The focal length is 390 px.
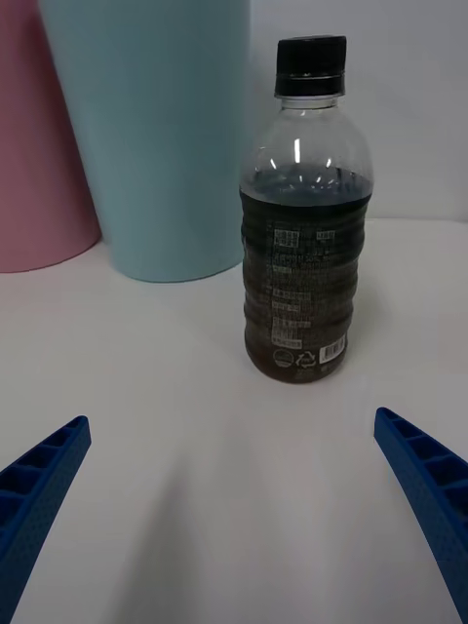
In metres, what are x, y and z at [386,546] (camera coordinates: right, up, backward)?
(0.069, -0.102, -0.167)

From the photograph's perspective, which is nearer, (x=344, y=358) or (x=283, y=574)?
(x=283, y=574)

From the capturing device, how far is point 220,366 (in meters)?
0.27

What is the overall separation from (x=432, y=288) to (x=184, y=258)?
21.7 cm

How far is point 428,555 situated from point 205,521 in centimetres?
9.9

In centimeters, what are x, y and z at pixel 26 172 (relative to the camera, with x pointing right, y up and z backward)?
(-18.3, 12.9, -34.2)

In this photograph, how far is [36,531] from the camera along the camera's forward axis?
0.10 metres

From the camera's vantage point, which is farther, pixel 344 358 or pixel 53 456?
pixel 344 358

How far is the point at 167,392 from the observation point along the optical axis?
246 millimetres

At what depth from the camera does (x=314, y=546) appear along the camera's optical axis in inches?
6.64

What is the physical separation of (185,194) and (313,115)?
0.15m

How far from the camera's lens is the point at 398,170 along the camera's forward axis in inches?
16.42

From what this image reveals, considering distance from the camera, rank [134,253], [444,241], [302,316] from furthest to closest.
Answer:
[444,241]
[134,253]
[302,316]

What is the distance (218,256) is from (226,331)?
0.296ft

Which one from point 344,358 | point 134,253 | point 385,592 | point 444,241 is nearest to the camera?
point 385,592

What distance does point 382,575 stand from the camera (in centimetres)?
15.8

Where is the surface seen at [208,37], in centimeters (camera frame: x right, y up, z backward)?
(-1.5, 18.7, -25.5)

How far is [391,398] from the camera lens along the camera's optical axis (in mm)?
234

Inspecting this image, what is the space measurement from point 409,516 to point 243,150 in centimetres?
28.7

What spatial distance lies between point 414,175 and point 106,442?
408 millimetres

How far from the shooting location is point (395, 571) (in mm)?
159

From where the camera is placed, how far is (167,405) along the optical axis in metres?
0.24

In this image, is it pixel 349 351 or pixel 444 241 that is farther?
pixel 444 241
